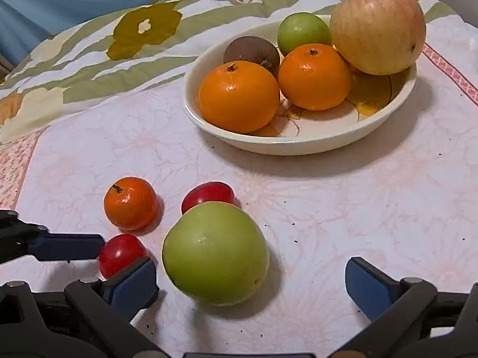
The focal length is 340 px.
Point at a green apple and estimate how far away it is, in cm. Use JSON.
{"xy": [214, 251], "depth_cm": 15.7}
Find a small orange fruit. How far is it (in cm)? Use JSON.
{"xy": [314, 77], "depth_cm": 23.5}
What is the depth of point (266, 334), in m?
0.17
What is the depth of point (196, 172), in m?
0.26
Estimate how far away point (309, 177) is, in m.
0.23
